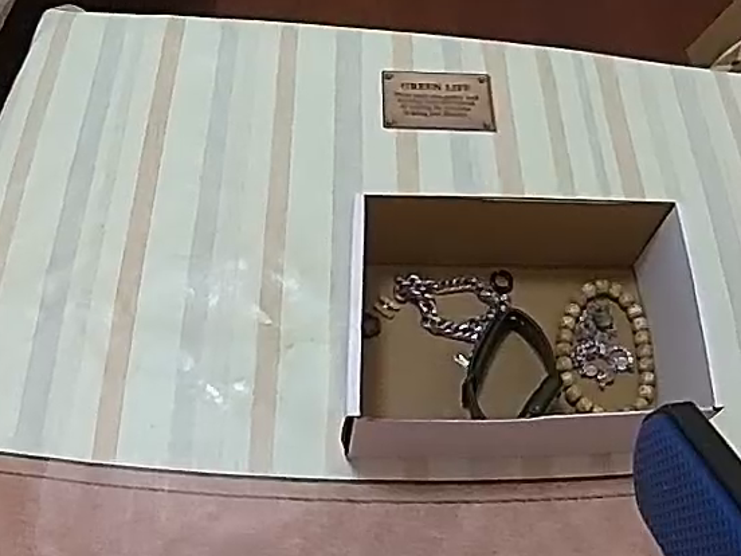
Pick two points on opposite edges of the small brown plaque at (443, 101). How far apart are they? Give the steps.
Actual span ~ 7.5 cm
Opposite edges: (382, 100), (492, 102)
Span in pixels = sqrt((492 - 382)**2 + (102 - 100)**2) = 110 px
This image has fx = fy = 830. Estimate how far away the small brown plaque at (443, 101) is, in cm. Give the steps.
Distance from the camera = focal length * actual span / span in pixels = 830 * 7.5 / 110 = 56.6 cm
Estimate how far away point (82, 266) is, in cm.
47.6
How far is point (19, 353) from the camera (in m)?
0.443
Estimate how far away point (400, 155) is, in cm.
52.0
